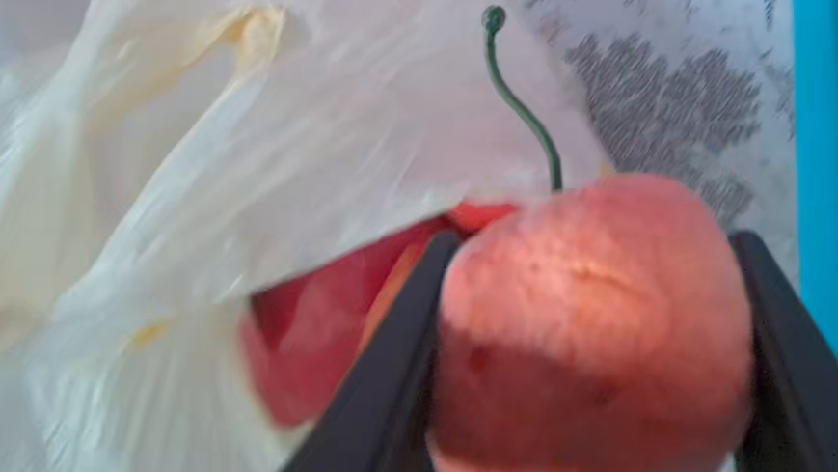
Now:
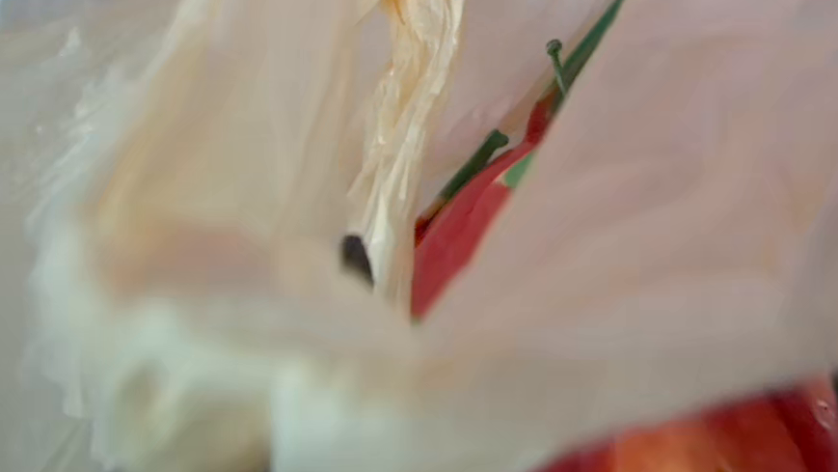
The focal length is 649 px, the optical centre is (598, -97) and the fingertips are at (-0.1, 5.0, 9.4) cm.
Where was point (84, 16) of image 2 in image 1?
[13, 65]
